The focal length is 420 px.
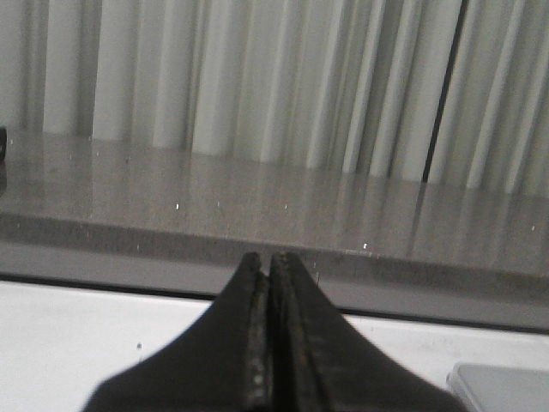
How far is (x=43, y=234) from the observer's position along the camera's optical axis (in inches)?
22.46

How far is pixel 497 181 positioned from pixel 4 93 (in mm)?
1400

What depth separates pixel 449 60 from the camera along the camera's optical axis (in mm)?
1167

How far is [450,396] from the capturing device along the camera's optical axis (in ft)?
0.201

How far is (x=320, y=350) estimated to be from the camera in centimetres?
7.1

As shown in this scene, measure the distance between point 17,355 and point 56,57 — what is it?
35.36 inches

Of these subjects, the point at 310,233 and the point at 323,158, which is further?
the point at 323,158

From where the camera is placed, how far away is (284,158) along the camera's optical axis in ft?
4.024

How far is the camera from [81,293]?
0.574 meters

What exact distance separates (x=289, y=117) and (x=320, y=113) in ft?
0.302

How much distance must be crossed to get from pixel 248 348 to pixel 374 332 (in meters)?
0.554

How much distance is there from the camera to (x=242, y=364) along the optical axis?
0.065 meters

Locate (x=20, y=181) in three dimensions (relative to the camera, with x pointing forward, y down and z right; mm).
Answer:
(701, -9, -422)

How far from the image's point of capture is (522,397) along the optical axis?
41.8cm

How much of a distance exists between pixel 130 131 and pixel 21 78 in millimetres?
301

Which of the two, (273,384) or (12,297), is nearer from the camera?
(273,384)

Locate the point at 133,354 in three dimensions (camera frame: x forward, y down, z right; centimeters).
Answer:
(46.1, 18.2, -15.4)

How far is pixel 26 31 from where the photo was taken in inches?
43.37

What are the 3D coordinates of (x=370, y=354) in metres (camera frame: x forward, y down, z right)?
(0.072, 0.028, 0.016)

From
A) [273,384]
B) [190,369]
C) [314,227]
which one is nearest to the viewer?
[190,369]

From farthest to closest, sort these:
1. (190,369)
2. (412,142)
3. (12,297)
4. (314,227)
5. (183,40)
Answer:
(412,142) → (183,40) → (314,227) → (12,297) → (190,369)

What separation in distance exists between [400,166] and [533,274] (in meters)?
0.661

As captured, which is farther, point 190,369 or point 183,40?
point 183,40
